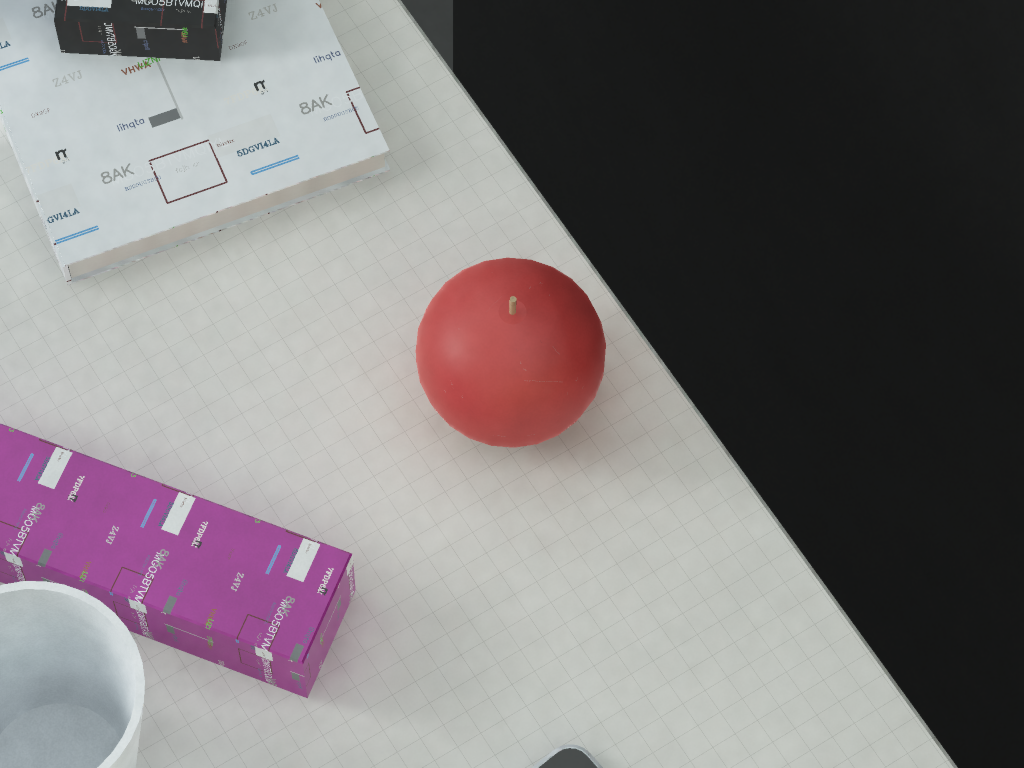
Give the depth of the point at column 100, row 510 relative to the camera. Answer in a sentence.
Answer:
The point at column 100, row 510 appears at a camera distance of 103.7 cm.
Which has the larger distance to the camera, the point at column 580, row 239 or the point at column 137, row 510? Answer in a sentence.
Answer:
As for the point at column 580, row 239 and the point at column 137, row 510, the farther away is the point at column 580, row 239.
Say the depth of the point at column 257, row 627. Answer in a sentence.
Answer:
The distance from the camera to the point at column 257, row 627 is 101.8 cm.
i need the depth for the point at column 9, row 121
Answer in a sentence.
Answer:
The depth of the point at column 9, row 121 is 113.5 cm.
